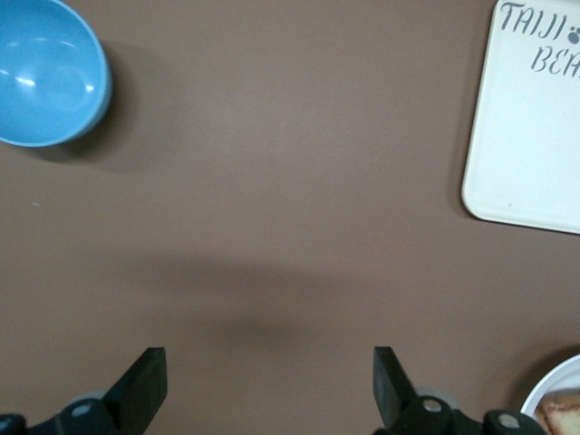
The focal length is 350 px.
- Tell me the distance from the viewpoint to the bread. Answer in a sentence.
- The estimated depth of the bread from the camera is 39.8 centimetres.
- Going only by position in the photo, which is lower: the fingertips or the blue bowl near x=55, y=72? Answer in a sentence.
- The fingertips are lower in the photo.
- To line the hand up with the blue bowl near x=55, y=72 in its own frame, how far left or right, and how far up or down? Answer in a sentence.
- The alignment correction needed for the blue bowl near x=55, y=72 in the gripper's frame is 22.6 centimetres left and 19.3 centimetres up.
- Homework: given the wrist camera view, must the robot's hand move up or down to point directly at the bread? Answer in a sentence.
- To face the bread head-on, the arm should shift in its camera frame down.
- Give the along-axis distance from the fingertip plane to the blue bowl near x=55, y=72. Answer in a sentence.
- In the pointing direction, the distance still to close between the jaws and the blue bowl is 19.9 centimetres.
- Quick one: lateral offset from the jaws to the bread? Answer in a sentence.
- Compared with the fingertips, the bread sits off to the side by 31.3 centimetres right.
